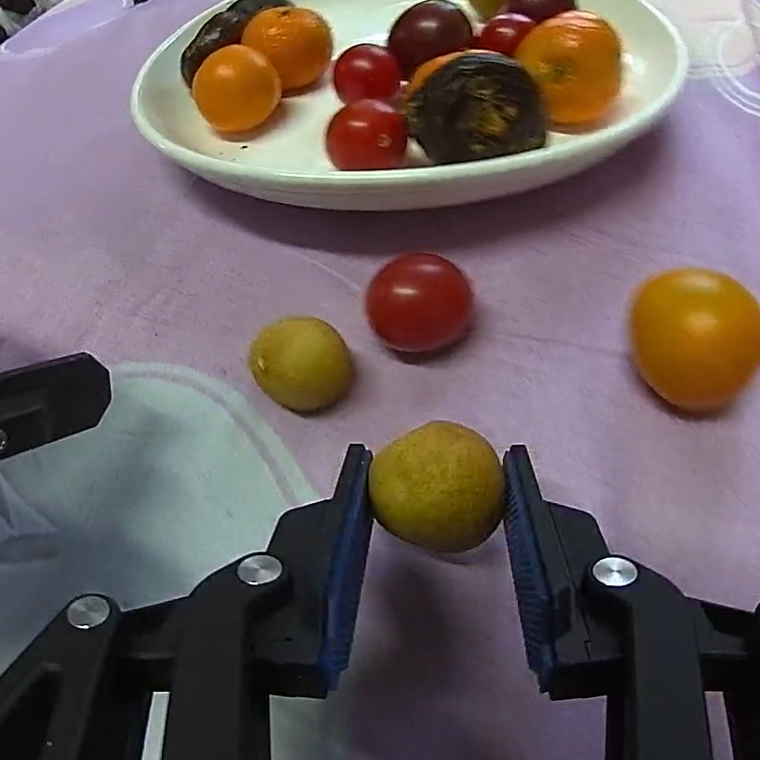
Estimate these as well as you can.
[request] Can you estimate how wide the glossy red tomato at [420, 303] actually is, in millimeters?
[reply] 31
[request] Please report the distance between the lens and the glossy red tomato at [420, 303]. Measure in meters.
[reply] 0.153
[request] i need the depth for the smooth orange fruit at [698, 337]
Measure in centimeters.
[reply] 13.4
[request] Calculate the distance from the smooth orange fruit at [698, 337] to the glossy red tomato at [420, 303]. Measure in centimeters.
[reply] 7.3
